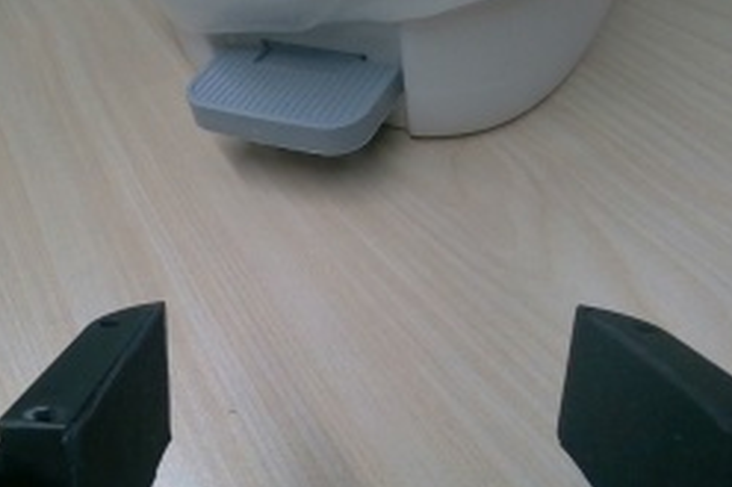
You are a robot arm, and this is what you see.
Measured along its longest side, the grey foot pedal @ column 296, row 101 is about 6.7 centimeters.
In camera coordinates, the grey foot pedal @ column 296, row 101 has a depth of 20.1 centimeters.
